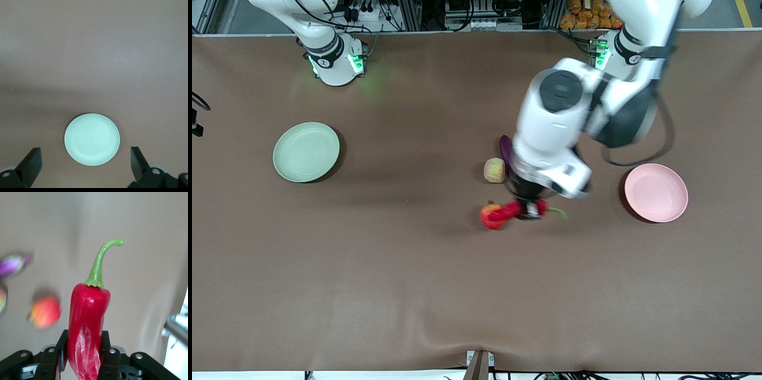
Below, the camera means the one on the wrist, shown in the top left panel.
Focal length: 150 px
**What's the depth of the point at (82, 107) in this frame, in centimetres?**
Roughly 61.2 cm.

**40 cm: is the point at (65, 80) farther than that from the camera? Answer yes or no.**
Yes.

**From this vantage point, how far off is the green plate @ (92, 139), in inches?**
The camera is 24.4 in from the green plate @ (92, 139).

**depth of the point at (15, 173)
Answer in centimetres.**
It's about 10.8 cm away.

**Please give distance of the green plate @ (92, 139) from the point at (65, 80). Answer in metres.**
It's about 0.266 m.

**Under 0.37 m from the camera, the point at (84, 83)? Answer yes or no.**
No.

